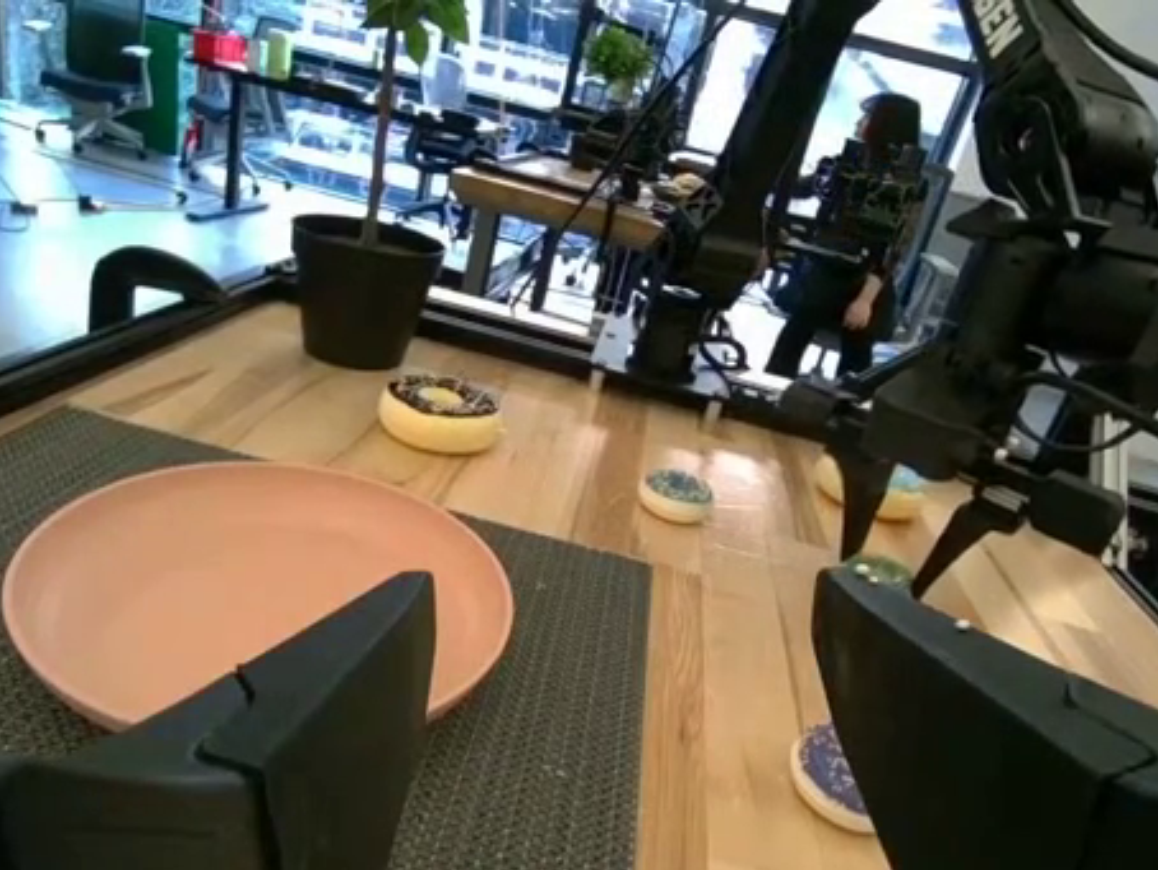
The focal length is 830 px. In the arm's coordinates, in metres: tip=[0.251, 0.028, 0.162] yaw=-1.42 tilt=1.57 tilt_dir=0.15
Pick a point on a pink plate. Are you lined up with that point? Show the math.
Pink plate: at (174, 575)
Going straight down, the gripper lands: below the picture
Gap right in the picture ≈ -0.146 m
Gap up in the picture ≈ 0.218 m
Picture right, in the arm's axes = (cos(yaw), sin(yaw)) = (cos(-1.42), sin(-1.42)) = (0.150, -0.989)
Picture up, in the arm's axes = (-sin(yaw), cos(yaw)) = (0.989, 0.150)
Move = gap right · picture right + gap up · picture up = -0.146 · (0.150, -0.989) + 0.218 · (0.989, 0.150) = (0.194, 0.177) m
Goal = tip + move = (0.251, 0.028) + (0.194, 0.177) = (0.445, 0.205) m
Distance to move = √(0.194² + 0.177²) = 0.263 m
Lined up (within 0.02 m)? 0.263 ≥ 0.02, so no
